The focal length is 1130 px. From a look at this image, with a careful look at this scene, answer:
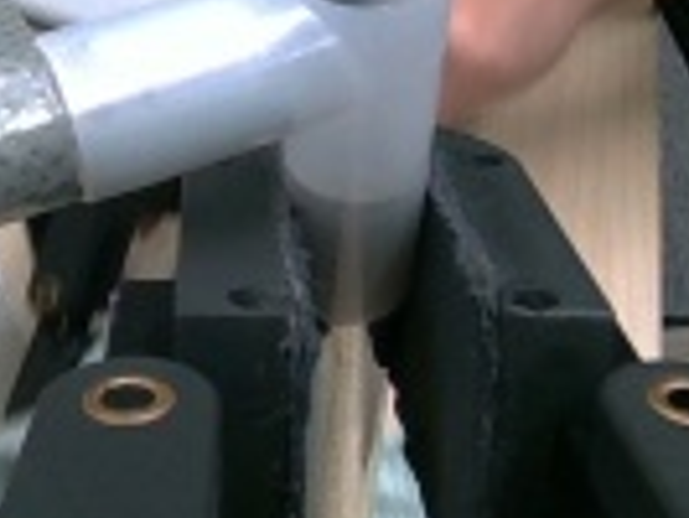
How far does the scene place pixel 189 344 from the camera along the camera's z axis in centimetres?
7.8

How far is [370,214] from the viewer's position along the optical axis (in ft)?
0.295

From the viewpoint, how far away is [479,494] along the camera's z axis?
82mm

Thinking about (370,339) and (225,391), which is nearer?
(225,391)

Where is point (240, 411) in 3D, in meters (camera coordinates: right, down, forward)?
(-0.007, 0.010, 0.078)

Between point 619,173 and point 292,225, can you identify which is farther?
point 619,173

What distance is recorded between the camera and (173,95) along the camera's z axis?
0.076 metres

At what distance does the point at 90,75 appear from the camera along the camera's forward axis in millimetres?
74

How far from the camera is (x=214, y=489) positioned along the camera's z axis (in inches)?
2.56

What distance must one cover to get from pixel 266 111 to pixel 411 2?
1.3cm

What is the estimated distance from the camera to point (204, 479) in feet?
0.215

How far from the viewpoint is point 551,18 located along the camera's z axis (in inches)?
10.29

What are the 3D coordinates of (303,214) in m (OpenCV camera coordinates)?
(-0.004, -0.004, 0.091)

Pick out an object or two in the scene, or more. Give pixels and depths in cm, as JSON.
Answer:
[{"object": "white corner post", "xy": [365, 142], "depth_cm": 8.5}]

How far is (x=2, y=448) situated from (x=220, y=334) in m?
0.209

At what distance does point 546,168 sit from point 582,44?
0.187 ft

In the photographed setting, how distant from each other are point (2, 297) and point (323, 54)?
0.776 feet
